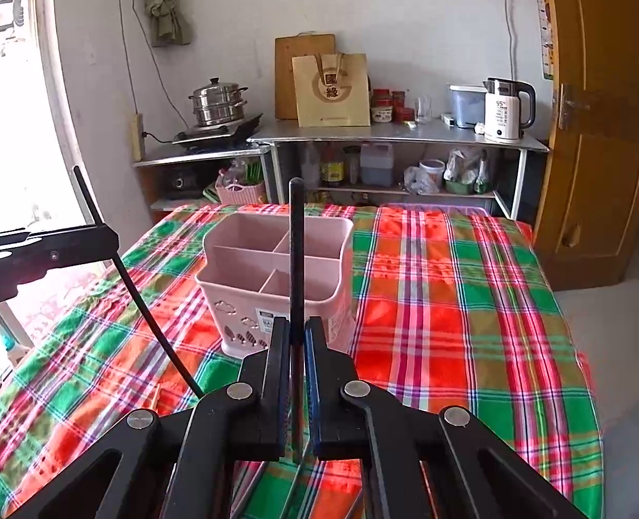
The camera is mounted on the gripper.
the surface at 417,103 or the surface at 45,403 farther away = surface at 417,103
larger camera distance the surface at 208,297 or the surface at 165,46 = surface at 165,46
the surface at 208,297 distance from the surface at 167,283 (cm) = 21.3
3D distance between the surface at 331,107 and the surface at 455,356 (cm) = 119.7
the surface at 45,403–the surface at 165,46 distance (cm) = 182.1
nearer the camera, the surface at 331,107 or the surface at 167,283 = surface at 167,283
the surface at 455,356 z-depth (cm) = 33.1
